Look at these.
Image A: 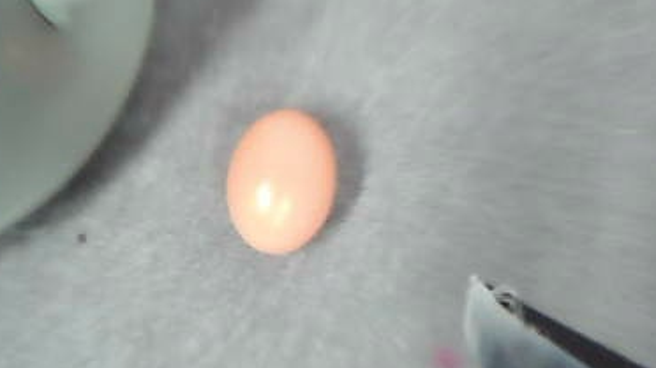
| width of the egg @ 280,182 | 44 mm. |
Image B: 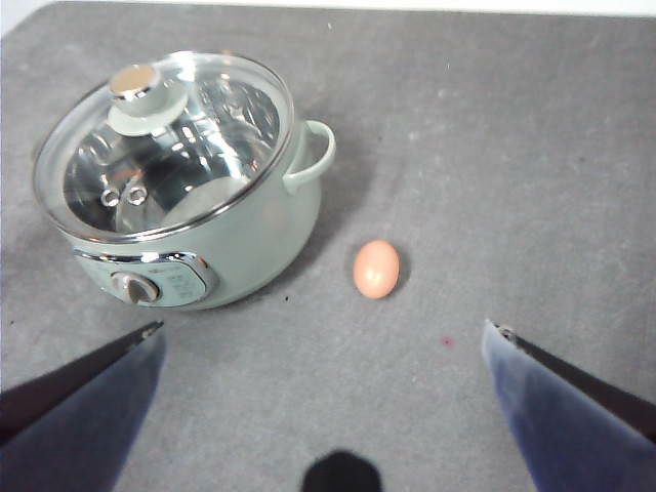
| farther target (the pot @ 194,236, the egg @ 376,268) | The egg. |
